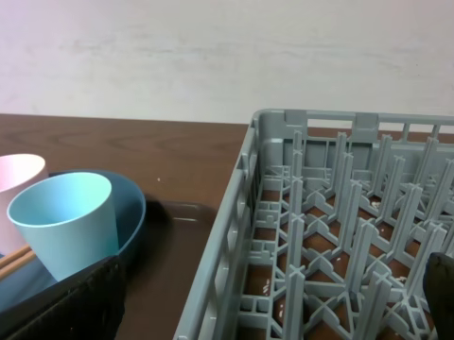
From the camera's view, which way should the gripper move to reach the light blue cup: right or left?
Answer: left
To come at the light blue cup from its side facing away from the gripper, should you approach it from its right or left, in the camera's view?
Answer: left
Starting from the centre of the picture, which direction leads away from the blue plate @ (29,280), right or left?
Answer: right
